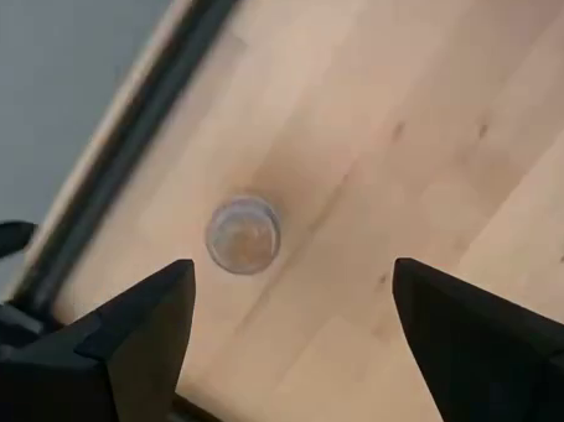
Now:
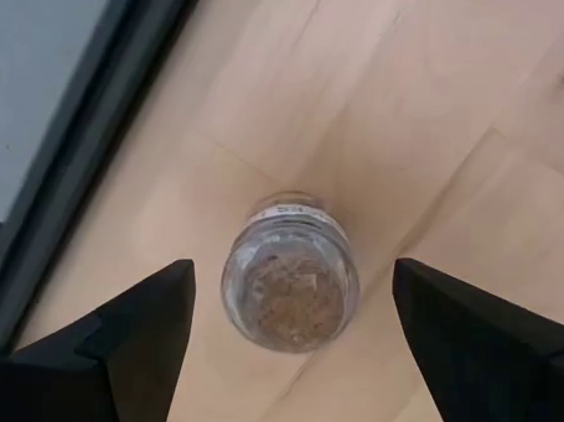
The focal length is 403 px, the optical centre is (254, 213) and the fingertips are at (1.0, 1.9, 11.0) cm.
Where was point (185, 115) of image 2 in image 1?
[183, 140]
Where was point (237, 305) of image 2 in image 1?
[214, 245]
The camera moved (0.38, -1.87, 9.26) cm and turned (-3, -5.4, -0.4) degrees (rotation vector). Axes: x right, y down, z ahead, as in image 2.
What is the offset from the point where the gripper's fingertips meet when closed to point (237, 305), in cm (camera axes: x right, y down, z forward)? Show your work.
Same point in image 1: (214, 245)
Lens distortion: small
Without the rotation = (214, 245) rotated by (3, 5.4, 0.4) degrees = (252, 224)
Shift in y = 224 - 305 = -81 px
Pixels from centre = 224 - 213 = 11 px
Depth = (focal length * move down - pixels from centre * move ahead) / shift = (403 * (-1.87) - 11 * 9.26) / (-81) = (-753.61 - 101.86) / (-81) = -855.47 / (-81) = 10.6 cm
Right of the camera = (x - centre x) * depth / focal length = (237 - 254) * 10.6 / 403 = -0.4 cm
Down from the camera = (y - centre y) * depth / focal length = (305 - 213) * 10.6 / 403 = 2.4 cm
From the fingertips = (right, down, depth) - fingertips = (-0.4, 2.4, 10.6) - (1.0, 1.9, 11.0) = (-1.4, 0.5, -0.4) cm
If I closed now, would that point be between the fingertips? yes
